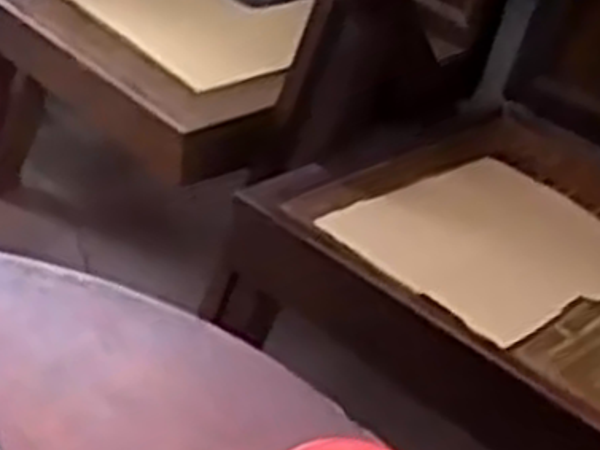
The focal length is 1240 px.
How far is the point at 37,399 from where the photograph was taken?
2.157 ft

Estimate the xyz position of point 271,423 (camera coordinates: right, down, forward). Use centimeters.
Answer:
(-1.6, 10.7, 66.5)

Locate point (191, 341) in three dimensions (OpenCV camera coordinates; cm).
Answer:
(-6.3, 6.7, 71.7)

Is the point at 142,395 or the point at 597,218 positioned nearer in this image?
the point at 142,395

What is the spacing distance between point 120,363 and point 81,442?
0.060 m

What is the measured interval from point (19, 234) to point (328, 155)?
19.57 inches

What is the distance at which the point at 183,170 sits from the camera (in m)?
1.279

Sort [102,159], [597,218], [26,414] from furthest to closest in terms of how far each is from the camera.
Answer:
[102,159]
[597,218]
[26,414]

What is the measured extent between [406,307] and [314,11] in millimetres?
366

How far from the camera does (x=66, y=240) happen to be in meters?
1.556

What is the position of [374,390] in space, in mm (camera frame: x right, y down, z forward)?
(66, 148, 1112)

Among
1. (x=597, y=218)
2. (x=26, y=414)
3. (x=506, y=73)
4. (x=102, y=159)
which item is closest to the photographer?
(x=26, y=414)

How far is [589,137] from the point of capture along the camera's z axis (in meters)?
1.352

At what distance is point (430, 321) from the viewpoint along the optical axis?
3.450 ft

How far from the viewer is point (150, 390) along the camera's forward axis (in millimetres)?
681

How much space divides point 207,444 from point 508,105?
85.8 cm

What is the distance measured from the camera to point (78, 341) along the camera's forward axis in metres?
0.697

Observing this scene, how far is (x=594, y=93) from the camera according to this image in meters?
1.337

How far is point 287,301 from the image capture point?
1164mm

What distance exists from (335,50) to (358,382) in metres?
0.328

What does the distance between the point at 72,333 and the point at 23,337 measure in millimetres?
28
